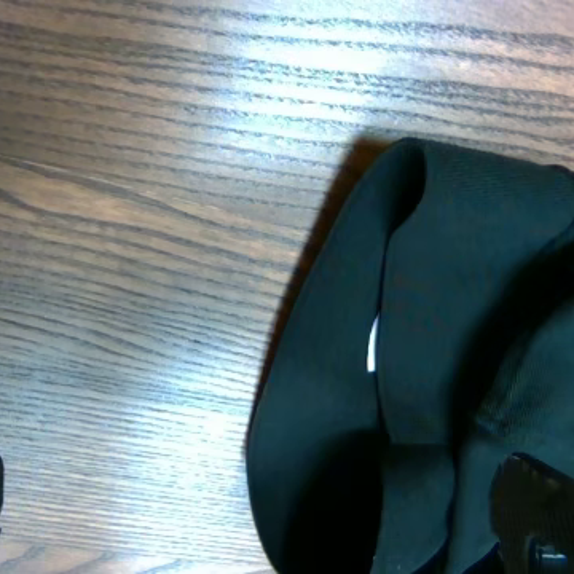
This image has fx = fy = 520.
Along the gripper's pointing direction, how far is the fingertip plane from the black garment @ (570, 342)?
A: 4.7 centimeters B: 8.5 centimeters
B
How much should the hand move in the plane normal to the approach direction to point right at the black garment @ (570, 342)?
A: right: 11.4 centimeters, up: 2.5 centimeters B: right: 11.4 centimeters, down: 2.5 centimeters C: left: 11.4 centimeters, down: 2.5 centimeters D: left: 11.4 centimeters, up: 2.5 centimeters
B
